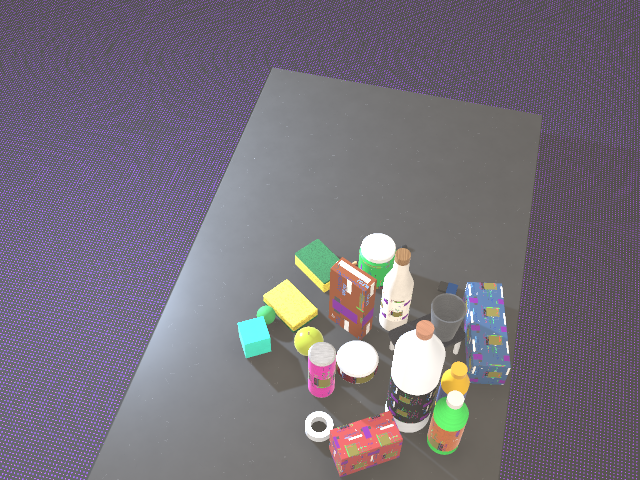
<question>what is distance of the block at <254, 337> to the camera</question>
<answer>Somewhere near 1.61 m.</answer>
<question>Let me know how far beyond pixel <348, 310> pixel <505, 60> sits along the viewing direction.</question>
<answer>by 1.58 m</answer>
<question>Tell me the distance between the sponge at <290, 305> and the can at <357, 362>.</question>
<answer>That's roughly 0.20 m.</answer>
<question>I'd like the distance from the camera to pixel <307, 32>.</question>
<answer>Estimated at 3.30 m.</answer>
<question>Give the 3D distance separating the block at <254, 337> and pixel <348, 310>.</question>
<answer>It comes to 0.20 m.</answer>
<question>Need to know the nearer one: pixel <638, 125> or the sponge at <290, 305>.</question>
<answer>Looks like the sponge at <290, 305>.</answer>
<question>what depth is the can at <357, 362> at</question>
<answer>It's roughly 1.60 m from the lens.</answer>
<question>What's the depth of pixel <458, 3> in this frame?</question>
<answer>It's about 3.44 m away.</answer>
